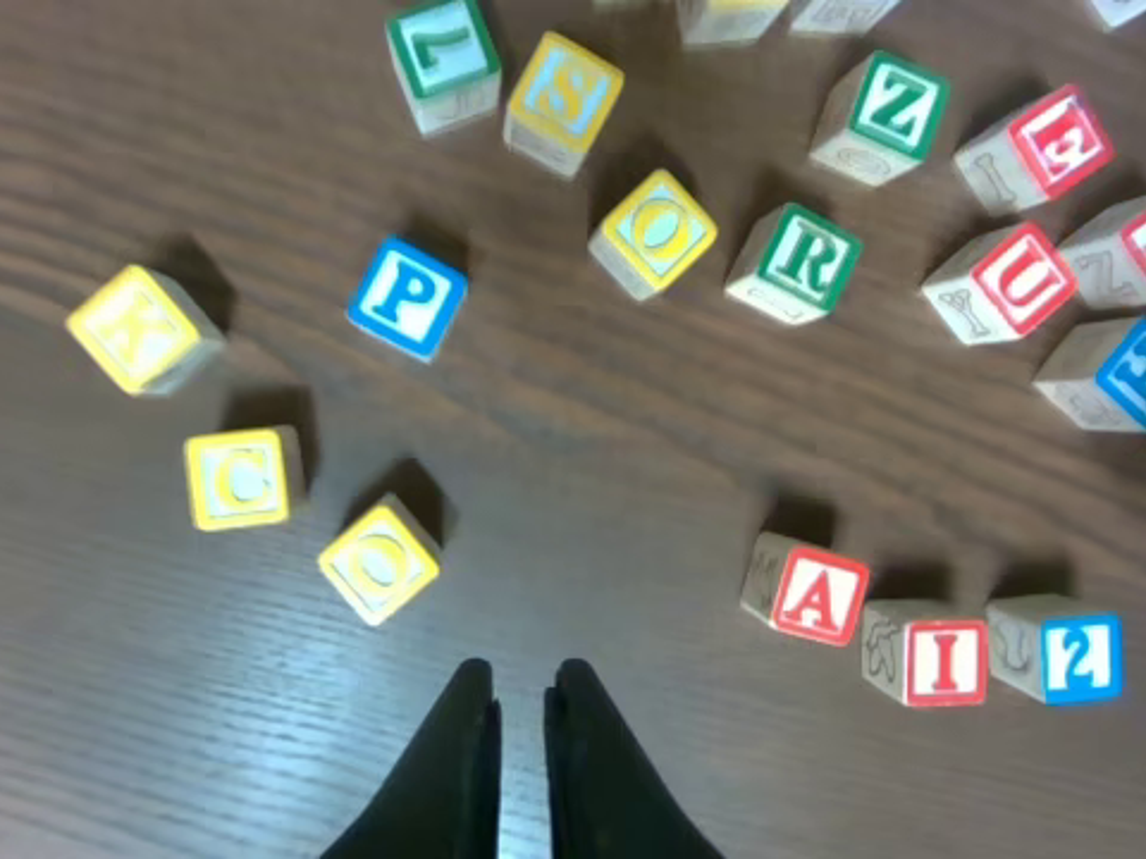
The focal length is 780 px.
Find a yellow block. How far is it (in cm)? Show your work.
Location: (380, 569)
Edge pixels: (342, 595), (418, 530)
Size in pixels = √((418 - 342)² + (595 - 530)²) = 100 px
True size ≈ 3.3 cm
Depth = focal length · true size / size in pixels = 780 · 3.3 / 100 = 25.7 cm
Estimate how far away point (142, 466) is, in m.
0.28
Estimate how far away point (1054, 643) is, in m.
0.27
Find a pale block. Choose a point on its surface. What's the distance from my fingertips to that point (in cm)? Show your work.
Where the fingertips would meet: pixel (508, 704), depth ≈ 9.5 cm
Pale block: pixel (805, 583), depth ≈ 26.5 cm
Forward = object depth - fingertip depth = 26.5 - 9.5 = 17.0 cm
Right of the fingertips ≈ 10.0 cm
Down from the fingertips ≈ 1.9 cm
Distance = √(forward² + right² + down²) = √(17.0² + 10.0² + 1.9²) = 19.8 cm
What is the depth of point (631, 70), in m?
0.28
